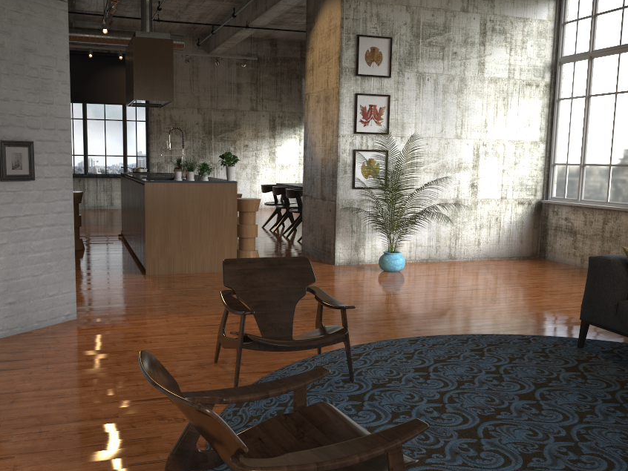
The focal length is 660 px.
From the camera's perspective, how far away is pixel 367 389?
454 centimetres

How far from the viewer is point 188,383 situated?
15.0 feet

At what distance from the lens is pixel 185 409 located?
7.34ft

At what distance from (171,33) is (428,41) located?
37.8ft

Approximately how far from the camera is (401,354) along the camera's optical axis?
5405 millimetres

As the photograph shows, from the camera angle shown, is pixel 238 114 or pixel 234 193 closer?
pixel 234 193

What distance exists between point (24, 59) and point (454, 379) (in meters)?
4.42

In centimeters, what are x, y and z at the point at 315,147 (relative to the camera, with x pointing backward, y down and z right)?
(-1059, -141, 2)

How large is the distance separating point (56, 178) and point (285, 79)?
15.5 meters

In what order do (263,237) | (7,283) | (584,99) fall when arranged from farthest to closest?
(263,237), (584,99), (7,283)

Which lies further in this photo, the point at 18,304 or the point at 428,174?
the point at 428,174

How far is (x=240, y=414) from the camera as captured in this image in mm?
4041

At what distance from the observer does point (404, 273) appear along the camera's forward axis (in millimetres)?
9342

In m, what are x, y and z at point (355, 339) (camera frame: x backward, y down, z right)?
(-5.83, 0.92, 0.37)

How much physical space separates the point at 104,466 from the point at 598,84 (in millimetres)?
9212

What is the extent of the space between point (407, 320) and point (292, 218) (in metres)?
8.13

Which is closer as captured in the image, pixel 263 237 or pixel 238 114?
pixel 263 237

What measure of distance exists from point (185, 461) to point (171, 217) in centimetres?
616

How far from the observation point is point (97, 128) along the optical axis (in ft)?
62.5

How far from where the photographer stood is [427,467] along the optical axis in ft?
11.2

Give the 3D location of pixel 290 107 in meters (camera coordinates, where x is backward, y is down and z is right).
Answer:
(-20.95, -4.07, -0.75)

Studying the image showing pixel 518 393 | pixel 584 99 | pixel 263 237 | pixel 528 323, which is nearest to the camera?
pixel 518 393

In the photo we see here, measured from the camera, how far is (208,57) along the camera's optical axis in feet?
65.2
